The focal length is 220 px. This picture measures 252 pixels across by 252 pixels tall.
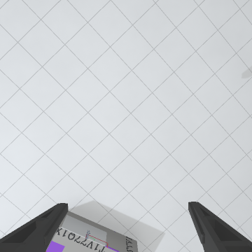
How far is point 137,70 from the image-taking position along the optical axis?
0.984 feet

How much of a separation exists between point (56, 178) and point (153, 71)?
0.671ft

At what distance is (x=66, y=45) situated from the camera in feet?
0.965

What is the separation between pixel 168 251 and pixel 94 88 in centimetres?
27.3

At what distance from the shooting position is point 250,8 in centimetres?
29.2

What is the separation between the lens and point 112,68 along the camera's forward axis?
29.9cm

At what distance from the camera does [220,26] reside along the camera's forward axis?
0.966ft

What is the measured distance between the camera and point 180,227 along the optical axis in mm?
333

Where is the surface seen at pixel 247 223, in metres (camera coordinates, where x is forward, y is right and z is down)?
(0.335, 0.195, 0.156)

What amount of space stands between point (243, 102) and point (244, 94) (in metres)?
0.012

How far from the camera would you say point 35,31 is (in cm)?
29.1

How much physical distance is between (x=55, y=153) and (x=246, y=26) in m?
0.321

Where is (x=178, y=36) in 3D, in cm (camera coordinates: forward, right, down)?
(29.5, 7.2, -12.3)

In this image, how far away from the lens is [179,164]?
319 mm

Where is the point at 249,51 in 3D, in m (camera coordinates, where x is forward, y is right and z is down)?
(0.300, 0.177, -0.107)

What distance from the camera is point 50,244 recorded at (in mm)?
286
